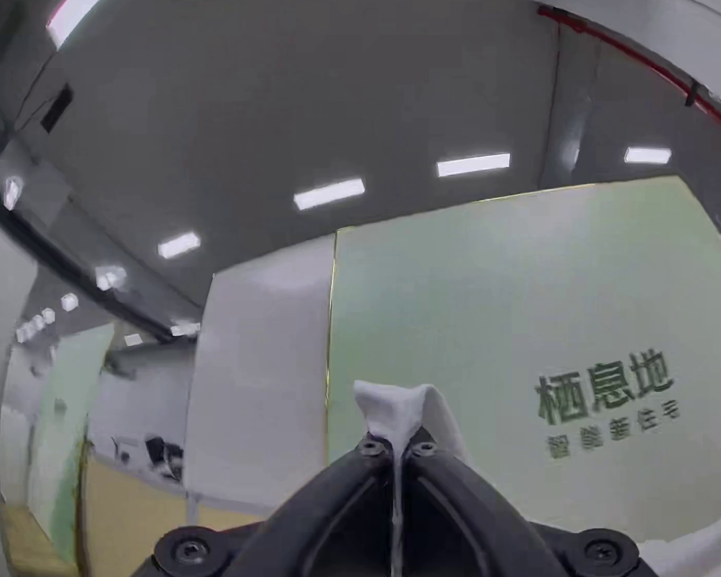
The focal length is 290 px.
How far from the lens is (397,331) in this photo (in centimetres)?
62.3

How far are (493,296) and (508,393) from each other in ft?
0.688

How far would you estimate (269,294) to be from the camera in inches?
32.86

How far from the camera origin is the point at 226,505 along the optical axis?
0.537 metres

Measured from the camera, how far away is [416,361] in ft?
1.879

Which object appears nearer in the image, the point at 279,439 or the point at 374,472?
the point at 374,472

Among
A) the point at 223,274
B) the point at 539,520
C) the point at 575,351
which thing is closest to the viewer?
the point at 539,520

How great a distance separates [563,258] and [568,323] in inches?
6.50

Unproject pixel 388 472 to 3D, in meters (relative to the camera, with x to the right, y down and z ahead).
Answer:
(0.008, 0.059, 0.082)

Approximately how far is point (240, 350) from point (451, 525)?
80.5 centimetres

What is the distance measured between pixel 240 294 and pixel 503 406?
0.789 meters

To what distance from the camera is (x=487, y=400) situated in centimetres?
48.0

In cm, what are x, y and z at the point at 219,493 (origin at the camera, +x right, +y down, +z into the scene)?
(-36.2, 49.0, 56.1)

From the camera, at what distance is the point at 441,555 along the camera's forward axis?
6.0cm

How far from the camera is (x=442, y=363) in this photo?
55.0 cm

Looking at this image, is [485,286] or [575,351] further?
[485,286]

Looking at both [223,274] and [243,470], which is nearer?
[243,470]

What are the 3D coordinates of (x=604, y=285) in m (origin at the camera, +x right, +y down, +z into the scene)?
(0.527, -0.014, 0.497)

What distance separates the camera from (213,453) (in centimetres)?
63.0

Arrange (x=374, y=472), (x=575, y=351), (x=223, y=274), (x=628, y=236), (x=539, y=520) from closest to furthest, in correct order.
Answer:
(x=374, y=472) → (x=539, y=520) → (x=575, y=351) → (x=628, y=236) → (x=223, y=274)

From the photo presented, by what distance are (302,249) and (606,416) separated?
2.856 ft

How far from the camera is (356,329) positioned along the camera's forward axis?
66.2 centimetres

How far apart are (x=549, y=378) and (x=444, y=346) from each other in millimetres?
218
